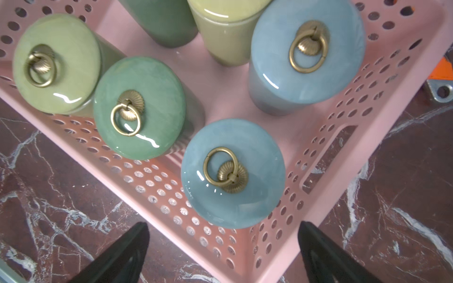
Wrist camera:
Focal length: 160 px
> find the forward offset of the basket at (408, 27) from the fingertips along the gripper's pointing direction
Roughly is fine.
Still 4 in.
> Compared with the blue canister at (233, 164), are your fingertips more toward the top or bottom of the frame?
The fingertips are closer to the bottom edge than the blue canister at (233, 164).
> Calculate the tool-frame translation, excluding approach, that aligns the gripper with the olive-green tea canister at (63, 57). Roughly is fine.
Move the gripper 5 in left and 3 in up.
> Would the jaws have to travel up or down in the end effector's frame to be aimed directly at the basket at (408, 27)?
In gripper coordinates, the vertical direction toward the basket at (408, 27) is up.
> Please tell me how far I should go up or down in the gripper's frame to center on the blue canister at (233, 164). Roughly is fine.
The gripper's vertical error to the blue canister at (233, 164), expressed in its own frame, is 1 in up.
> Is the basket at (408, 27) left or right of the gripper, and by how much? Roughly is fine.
6 in right or so.
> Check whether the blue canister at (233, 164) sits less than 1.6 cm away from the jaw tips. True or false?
False
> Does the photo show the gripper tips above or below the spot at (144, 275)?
The gripper tips appear above the spot at (144, 275) in the photo.
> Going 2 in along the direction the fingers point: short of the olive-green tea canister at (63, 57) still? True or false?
True
